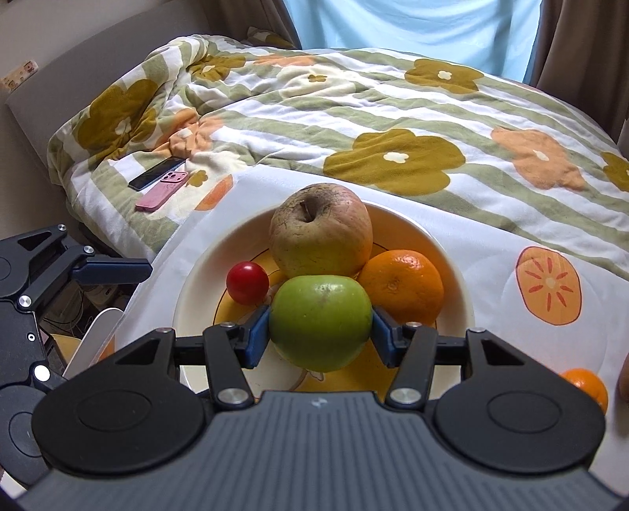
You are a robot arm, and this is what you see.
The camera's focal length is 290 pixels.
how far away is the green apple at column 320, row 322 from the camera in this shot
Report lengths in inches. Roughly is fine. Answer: That's 5 inches.
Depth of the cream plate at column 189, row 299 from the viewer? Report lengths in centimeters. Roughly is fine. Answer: Close to 19 centimeters.
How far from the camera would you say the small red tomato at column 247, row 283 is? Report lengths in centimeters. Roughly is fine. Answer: The depth is 20 centimeters.
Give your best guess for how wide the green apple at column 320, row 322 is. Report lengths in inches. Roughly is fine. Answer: Roughly 2 inches.
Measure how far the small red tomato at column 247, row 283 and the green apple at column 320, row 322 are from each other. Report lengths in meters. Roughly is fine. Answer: My estimate is 0.09 meters.
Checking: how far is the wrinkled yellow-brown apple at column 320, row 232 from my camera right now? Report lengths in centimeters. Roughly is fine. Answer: Estimated at 17 centimeters.
